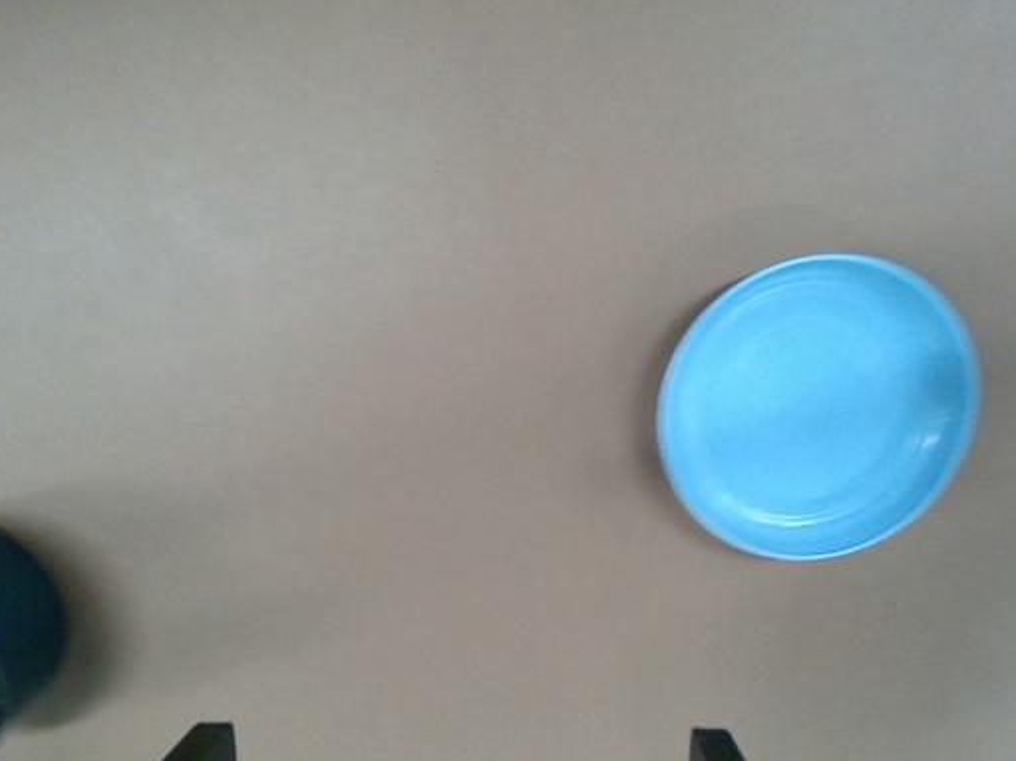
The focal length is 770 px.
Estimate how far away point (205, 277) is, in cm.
49.0
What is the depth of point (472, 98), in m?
0.458
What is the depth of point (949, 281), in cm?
48.2
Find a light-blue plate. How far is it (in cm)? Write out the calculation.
Location: (818, 414)
Edge pixels: (670, 481), (965, 334)
Size in the image = sqrt((965 - 670)^2 + (481 - 334)^2) = 330 px
Real size: about 20.3 cm
Depth = focal length * real size / size in the image = 770 * 20.3 / 330 = 47.4 cm
